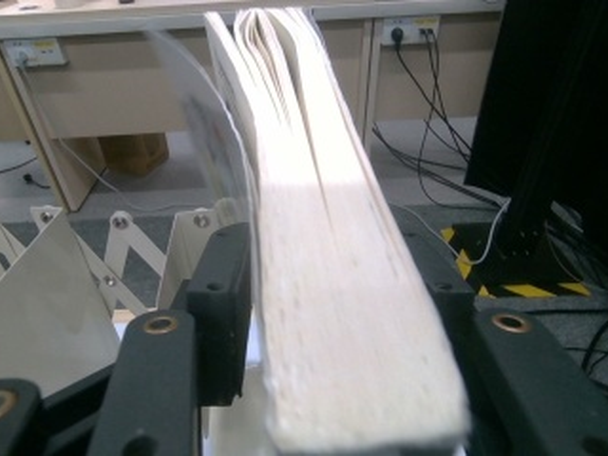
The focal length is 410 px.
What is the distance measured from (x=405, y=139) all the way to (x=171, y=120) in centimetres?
114.4

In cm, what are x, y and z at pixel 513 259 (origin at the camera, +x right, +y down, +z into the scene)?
(67.0, 10.1, 136.8)

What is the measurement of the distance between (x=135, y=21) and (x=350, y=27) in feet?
2.154

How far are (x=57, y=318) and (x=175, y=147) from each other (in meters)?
1.947

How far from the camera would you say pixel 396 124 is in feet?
7.049

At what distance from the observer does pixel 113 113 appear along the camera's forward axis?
55.19 inches

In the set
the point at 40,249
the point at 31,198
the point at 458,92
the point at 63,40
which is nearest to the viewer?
the point at 40,249

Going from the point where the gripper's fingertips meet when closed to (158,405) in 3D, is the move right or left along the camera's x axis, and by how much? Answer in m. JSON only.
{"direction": "left", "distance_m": 0.020}

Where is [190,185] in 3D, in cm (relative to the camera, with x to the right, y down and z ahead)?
(-49.7, -18.7, 177.8)

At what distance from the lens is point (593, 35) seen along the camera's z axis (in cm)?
96.9

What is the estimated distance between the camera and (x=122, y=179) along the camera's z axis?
5.912 feet

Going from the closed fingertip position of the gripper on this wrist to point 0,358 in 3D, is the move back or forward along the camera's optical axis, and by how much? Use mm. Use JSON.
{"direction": "forward", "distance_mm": 79}

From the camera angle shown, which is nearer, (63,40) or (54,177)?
(63,40)

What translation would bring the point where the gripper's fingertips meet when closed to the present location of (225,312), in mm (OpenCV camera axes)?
(-15, 6, -39)

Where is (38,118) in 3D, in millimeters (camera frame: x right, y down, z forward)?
(-931, -384, 1379)

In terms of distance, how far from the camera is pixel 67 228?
24.9 cm

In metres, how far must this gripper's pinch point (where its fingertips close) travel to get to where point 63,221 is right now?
0.200

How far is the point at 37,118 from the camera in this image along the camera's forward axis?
137.4cm

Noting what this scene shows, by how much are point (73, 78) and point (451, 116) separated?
4.296 ft

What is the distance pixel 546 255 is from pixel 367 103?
76.9cm

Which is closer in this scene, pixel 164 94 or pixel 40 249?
pixel 40 249

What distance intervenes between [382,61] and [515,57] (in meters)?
0.404

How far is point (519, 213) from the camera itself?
4.277ft

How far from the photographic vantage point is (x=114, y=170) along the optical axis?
6.015 feet

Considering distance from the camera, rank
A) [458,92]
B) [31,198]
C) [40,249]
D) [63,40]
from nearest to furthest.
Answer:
1. [40,249]
2. [63,40]
3. [458,92]
4. [31,198]

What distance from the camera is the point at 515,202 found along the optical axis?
1.303 m

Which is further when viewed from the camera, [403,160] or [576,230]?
[403,160]
